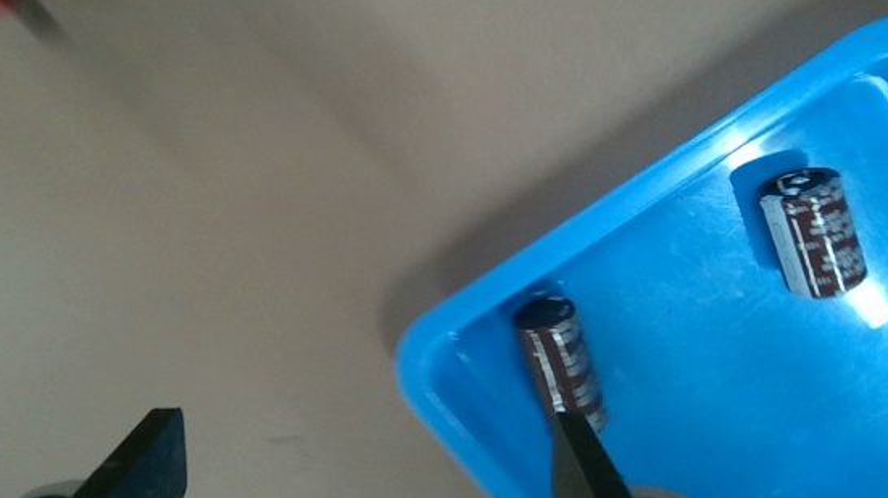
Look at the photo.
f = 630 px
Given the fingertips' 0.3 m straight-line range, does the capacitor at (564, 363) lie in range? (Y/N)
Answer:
Y.
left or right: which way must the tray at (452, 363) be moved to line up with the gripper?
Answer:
Left.
